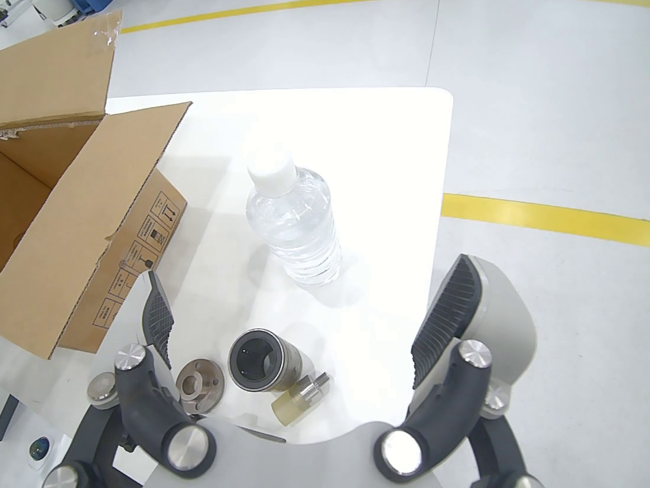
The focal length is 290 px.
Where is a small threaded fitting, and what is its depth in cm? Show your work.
Pixel: (302, 394)
Endpoints: (276, 416), (328, 375)
Apparent span = √((328 − 276)² + (416 − 375)²) = 66 px
Actual span ≈ 5.8 cm
Depth = focal length × actual span ÷ apparent span = 290 × 5.8 ÷ 66 = 25.5 cm
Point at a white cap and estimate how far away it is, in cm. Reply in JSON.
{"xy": [272, 172], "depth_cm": 17.3}
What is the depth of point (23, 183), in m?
0.472
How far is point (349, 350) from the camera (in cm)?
28.3
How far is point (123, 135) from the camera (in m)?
0.263
